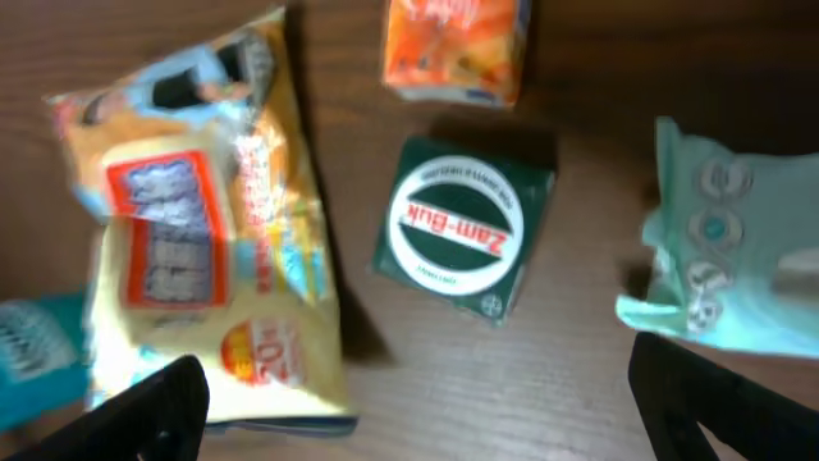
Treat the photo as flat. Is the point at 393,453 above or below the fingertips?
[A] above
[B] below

B

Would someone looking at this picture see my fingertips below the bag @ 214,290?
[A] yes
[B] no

A

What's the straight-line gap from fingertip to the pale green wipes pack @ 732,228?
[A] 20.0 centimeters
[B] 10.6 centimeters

B

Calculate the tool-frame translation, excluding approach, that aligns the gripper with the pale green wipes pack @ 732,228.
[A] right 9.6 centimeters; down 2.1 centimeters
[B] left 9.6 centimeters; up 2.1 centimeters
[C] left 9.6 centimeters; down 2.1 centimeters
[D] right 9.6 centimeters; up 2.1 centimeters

D

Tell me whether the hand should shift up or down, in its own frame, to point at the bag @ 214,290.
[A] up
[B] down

B

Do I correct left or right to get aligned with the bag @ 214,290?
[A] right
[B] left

B

